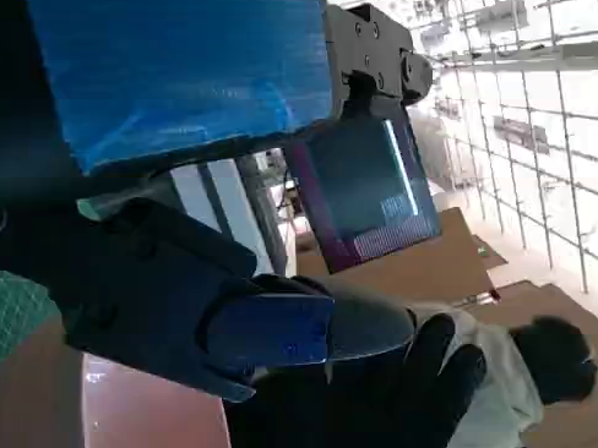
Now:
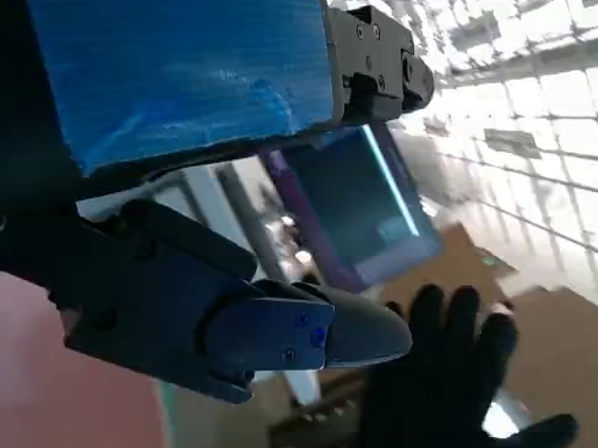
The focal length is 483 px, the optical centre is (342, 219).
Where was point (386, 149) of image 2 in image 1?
[399, 125]
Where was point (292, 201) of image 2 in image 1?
[297, 169]
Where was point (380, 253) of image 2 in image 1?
[379, 230]
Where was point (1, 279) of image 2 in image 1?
hidden
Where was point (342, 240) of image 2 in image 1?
[342, 212]
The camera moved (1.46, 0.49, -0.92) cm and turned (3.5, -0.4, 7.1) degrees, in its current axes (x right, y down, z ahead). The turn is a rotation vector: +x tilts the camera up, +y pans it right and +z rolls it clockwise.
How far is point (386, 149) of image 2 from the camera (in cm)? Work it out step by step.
In image 1: (399, 125)
Lens distortion: small
Without the rotation = (399, 125) rotated by (-3.5, 0.4, -7.1) degrees = (392, 149)
Shift in x = 392 - 386 = 6 px, too small to triangulate
Estimated depth: about 136.3 cm
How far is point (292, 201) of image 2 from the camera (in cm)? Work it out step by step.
In image 1: (297, 169)
Lens distortion: small
Without the rotation = (297, 169) rotated by (-3.5, 0.4, -7.1) degrees = (297, 204)
Shift in x = 297 - 292 = 5 px, too small to triangulate
Estimated depth: about 136.9 cm
